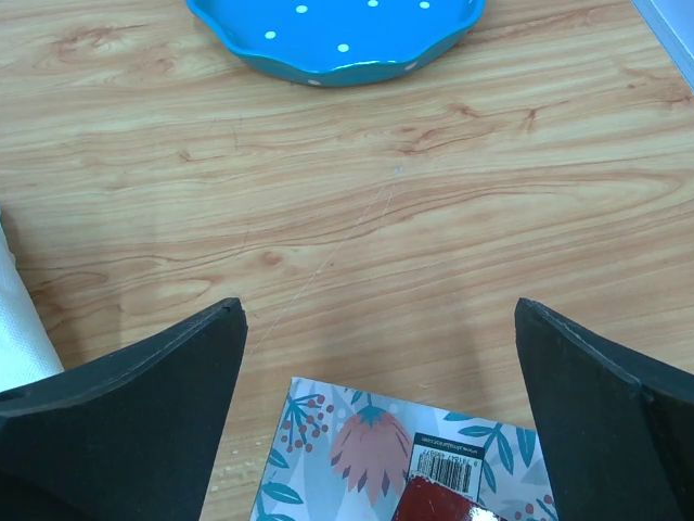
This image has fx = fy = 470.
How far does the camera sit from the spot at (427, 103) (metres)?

0.274m

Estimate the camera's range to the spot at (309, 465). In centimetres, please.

17.0cm

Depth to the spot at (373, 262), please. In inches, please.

9.0in

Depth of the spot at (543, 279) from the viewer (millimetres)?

219mm

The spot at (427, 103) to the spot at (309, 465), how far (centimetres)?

20.7cm

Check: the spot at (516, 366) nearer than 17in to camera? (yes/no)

yes

